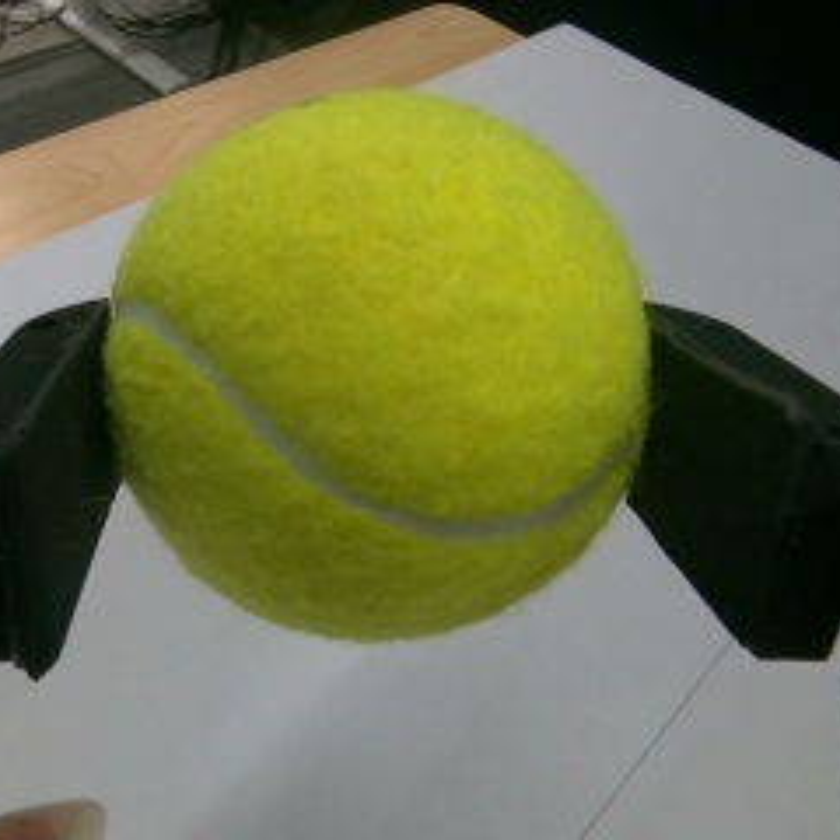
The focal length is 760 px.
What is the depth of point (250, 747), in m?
0.21
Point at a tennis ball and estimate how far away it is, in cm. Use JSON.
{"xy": [376, 341], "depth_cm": 7.9}
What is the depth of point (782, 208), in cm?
40.9
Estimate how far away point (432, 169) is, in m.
0.08
